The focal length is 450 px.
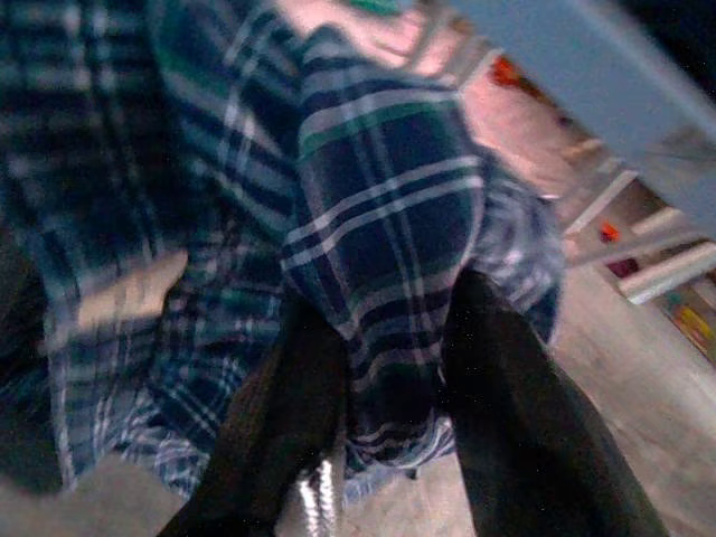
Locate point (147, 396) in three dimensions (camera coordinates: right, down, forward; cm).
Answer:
(-5.9, 3.8, 12.6)

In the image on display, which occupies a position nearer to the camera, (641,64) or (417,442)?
(417,442)

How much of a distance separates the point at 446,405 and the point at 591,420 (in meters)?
0.024

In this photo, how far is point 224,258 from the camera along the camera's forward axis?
111 millimetres

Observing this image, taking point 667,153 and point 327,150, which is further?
point 667,153

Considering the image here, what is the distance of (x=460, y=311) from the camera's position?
73 millimetres

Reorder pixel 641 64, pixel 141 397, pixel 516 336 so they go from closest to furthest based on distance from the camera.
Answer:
pixel 516 336
pixel 141 397
pixel 641 64

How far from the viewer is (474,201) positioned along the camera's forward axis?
0.072 m

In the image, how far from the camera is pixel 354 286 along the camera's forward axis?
7.4 centimetres

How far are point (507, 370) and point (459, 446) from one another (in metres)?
0.020

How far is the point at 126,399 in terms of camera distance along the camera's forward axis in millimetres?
125

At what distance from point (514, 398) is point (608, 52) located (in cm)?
22.6

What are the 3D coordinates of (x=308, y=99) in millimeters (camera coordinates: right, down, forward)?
(-8, -28, 77)

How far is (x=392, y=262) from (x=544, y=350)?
27 mm

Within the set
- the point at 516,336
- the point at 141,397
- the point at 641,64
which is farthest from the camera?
the point at 641,64

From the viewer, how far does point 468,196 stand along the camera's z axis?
72 millimetres

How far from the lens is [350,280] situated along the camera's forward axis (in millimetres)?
74

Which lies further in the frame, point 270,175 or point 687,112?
point 687,112

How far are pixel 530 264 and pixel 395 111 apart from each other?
43mm

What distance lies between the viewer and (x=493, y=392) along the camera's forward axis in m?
0.064

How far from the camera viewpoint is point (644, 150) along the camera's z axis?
9.86 inches

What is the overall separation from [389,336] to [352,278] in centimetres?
1.1

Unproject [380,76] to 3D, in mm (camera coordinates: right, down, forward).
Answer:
(4, -31, 74)
